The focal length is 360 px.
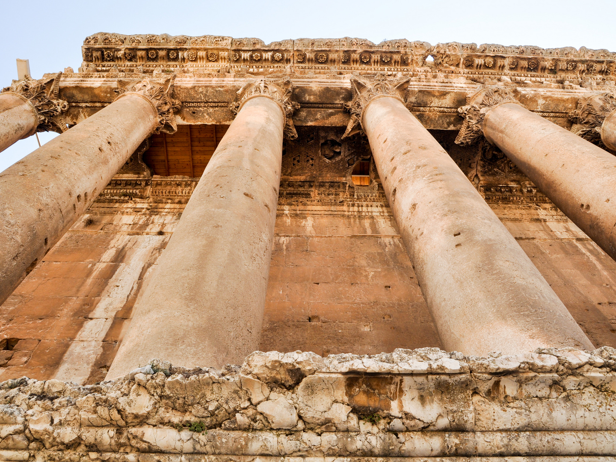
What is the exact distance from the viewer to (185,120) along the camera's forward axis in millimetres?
9644

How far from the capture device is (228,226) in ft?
14.4

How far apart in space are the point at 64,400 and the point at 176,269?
1555 millimetres

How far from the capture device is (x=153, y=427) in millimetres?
2378

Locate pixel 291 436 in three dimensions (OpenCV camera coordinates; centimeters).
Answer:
(-11, 134, 235)

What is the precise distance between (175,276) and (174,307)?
0.43 meters

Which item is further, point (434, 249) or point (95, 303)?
point (95, 303)

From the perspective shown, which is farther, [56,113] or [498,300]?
[56,113]

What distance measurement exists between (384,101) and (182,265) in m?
6.57

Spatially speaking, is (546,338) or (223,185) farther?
(223,185)

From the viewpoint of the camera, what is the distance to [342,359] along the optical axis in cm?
267

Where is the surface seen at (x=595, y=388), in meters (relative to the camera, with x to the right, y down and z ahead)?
(2.03, 1.11, 2.54)

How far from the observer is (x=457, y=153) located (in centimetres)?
1129

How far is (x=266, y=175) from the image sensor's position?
587 centimetres

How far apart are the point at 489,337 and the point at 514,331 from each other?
223 mm

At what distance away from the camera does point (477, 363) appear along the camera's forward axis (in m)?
2.59

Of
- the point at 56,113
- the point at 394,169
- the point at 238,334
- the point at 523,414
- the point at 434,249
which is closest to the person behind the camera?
the point at 523,414

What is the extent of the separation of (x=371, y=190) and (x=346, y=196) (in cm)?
83

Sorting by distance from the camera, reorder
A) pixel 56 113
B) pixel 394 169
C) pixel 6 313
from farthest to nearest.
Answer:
pixel 56 113 → pixel 6 313 → pixel 394 169

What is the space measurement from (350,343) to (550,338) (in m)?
4.24

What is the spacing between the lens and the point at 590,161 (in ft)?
19.4

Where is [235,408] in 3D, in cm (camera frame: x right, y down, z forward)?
(-49, 120, 244)

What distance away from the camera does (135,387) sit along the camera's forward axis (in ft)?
8.21
